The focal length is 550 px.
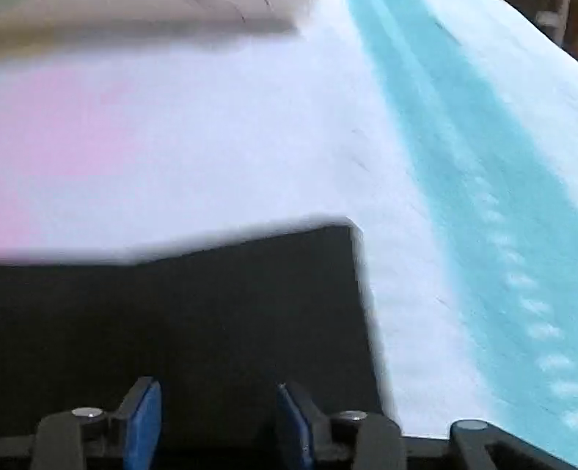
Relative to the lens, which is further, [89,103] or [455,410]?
[89,103]

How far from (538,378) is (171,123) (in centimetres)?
29.0

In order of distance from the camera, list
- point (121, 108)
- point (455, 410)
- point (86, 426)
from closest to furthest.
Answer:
point (86, 426) < point (455, 410) < point (121, 108)

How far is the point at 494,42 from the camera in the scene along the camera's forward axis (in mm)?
557

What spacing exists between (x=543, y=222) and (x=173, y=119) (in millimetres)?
260

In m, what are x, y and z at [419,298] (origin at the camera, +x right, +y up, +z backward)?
(0.062, -0.029, -0.255)

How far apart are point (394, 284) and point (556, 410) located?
98 mm

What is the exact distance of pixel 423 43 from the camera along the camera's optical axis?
532mm

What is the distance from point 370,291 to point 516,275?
0.08m

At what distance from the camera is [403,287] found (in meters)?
0.26

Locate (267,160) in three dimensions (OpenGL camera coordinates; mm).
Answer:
(-13, 47, -345)

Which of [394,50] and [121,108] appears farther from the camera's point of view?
[394,50]

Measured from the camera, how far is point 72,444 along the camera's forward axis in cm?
7.7

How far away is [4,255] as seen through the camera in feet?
0.87

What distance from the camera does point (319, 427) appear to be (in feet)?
0.32

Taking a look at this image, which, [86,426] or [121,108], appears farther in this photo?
[121,108]

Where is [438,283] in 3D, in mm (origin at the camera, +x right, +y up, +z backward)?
(74, -23, -263)

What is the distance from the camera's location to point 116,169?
1.092ft

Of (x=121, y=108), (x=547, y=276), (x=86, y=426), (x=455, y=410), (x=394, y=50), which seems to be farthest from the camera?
(x=394, y=50)

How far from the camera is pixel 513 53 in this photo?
0.54 metres

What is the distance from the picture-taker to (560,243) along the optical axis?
29.5 cm

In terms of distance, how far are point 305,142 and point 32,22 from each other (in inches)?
14.36

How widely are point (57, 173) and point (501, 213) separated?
0.28 m
